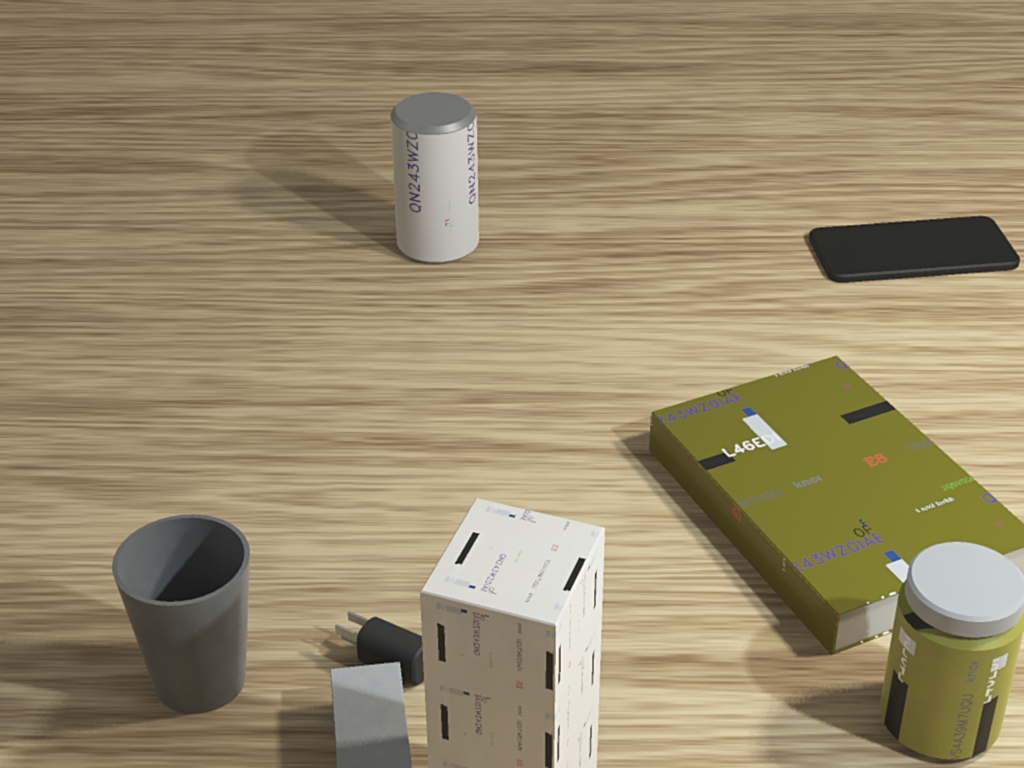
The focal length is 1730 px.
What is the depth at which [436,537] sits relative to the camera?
1111 mm

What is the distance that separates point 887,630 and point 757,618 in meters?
0.077

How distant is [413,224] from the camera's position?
4.452 feet

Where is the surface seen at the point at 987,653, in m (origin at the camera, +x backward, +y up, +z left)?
(-0.903, -0.140, -0.248)

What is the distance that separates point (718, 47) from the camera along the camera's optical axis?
66.87 inches

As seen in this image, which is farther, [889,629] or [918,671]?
[889,629]

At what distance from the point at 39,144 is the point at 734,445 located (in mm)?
744

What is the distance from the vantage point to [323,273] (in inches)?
53.84

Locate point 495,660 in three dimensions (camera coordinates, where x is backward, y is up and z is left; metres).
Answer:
(-0.801, -0.128, 0.008)

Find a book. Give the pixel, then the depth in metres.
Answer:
(826, 492), 1.094 metres

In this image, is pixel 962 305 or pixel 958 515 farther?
pixel 962 305

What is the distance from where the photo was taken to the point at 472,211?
4.475 ft

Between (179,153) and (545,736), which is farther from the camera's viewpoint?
(179,153)

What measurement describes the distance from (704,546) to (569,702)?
291 millimetres

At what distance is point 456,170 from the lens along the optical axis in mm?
1329

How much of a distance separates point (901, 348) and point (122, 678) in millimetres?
613

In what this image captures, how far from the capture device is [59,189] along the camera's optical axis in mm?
1478

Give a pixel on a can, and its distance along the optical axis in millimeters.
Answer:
(435,177), 1327 millimeters

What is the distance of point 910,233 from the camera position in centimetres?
139.6
